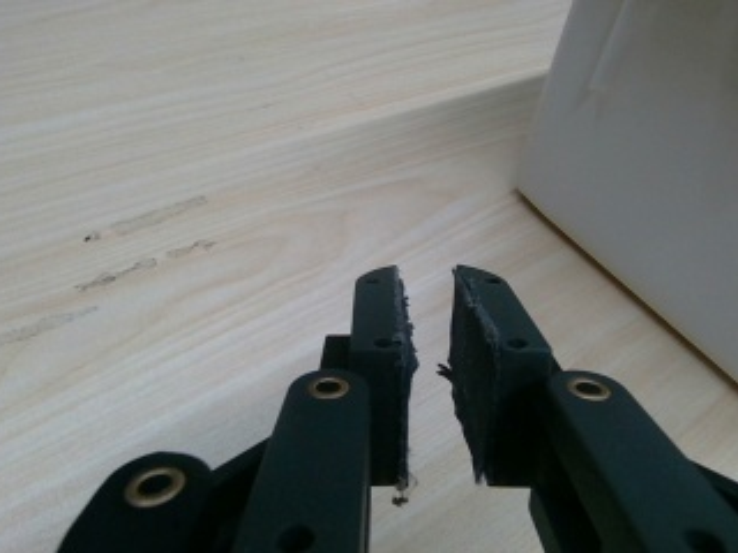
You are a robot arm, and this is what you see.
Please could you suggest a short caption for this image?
Black gripper above pale wood surface
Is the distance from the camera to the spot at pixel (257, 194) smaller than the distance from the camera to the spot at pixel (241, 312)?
No
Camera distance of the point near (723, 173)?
Approximately 15.6cm
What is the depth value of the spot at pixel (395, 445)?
Approximately 8.0cm
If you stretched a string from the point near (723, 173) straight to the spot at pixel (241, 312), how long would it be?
Approximately 17.0cm
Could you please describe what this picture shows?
A black two-fingered gripper with worn pads is held over a pale wood-grain surface, with a plain whitish panel or box-like object at the upper right.
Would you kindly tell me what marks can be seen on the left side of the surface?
There are a few thin, greyish, broken scuff-like streaks.
